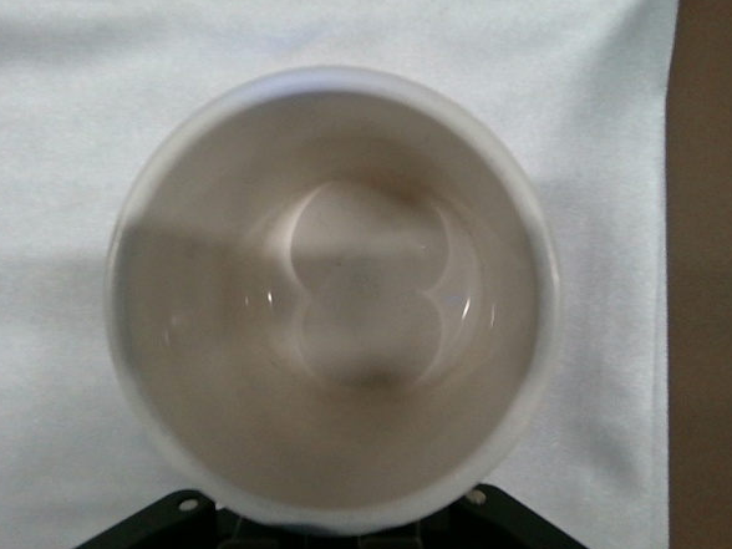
Q1. The surface at (178, 457) to the white mug at (334, 295), how far (inches)? No need to be exact. Digits only.
A1. 4

Q2. Camera distance of the white mug at (334, 295) (inches)? No need to be exact. Digits only.
A2. 7

Q3. Any idea how far the surface at (110, 258) is from the surface at (402, 411) (inches)? No need to be exact. Digits only.
A3. 4

Q4. Please report the distance between the lens and the surface at (441, 179). Report lengths in inches. No need to be exact. Digits only.
A4. 7

Q5. Identify the one closer to the camera: the surface at (402, 411) or the surface at (178, 457).
A5. surface at (178, 457)

